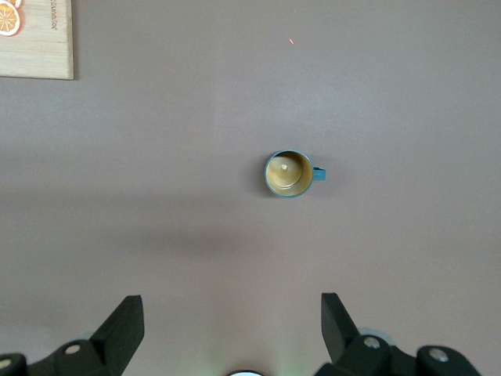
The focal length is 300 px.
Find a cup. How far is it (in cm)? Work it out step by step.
Position in the image: (291, 172)
Opposite edges: (268, 186), (309, 159)
Apparent size = √((309 − 268)² + (186 − 159)²) = 49 px
True size ≈ 9.5 cm
Distance from the camera = focal length × true size ÷ apparent size = 300 × 9.5 ÷ 49 = 58.2 cm
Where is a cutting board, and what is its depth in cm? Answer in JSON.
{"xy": [39, 51], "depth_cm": 55.8}
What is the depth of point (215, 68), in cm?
57.3
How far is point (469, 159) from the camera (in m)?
0.587
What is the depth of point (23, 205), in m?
0.621
